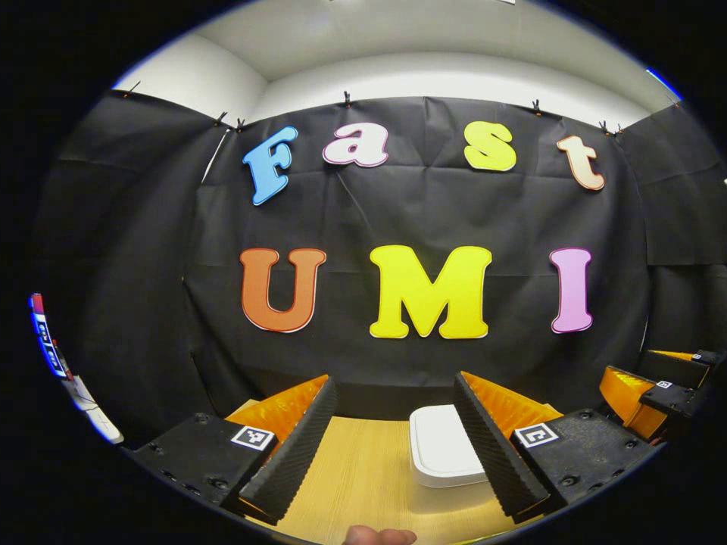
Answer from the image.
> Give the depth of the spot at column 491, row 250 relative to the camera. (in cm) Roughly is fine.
~59 centimetres
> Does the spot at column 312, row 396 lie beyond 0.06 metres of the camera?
yes
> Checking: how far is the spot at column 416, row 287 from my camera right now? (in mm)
~621 millimetres
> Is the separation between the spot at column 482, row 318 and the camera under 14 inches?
no
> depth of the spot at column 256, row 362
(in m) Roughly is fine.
~0.66 metres
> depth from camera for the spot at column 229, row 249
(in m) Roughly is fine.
~0.70 metres
